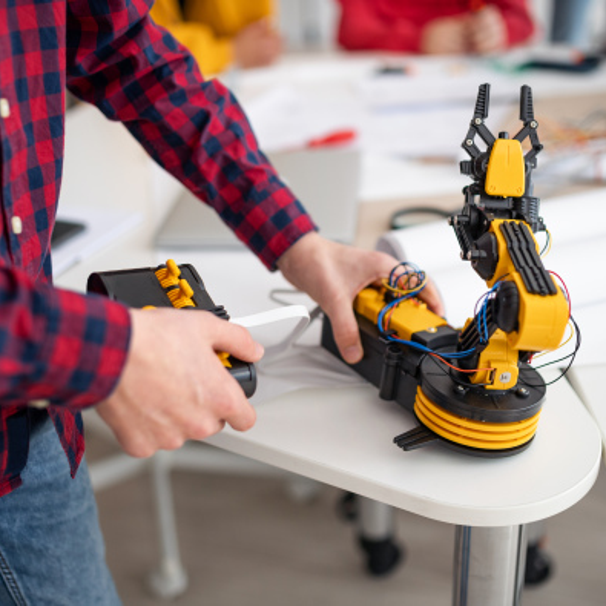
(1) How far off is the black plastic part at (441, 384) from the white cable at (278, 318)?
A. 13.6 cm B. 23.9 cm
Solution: A. 13.6 cm
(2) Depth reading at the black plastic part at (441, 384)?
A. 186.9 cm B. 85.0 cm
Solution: B. 85.0 cm
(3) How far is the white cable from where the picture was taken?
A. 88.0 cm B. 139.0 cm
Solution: A. 88.0 cm
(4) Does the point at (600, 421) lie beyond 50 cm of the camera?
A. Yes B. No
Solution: A. Yes
